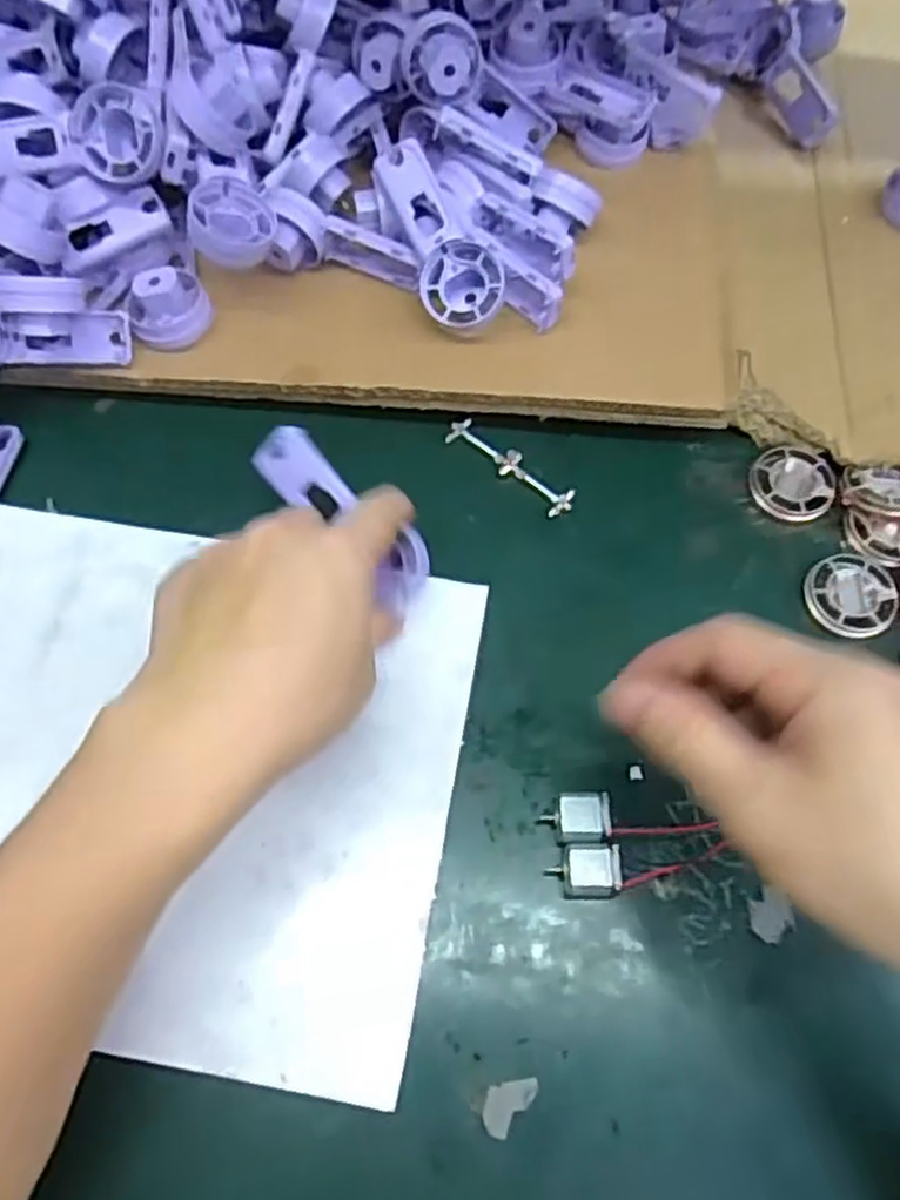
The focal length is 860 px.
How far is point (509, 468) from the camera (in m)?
0.420
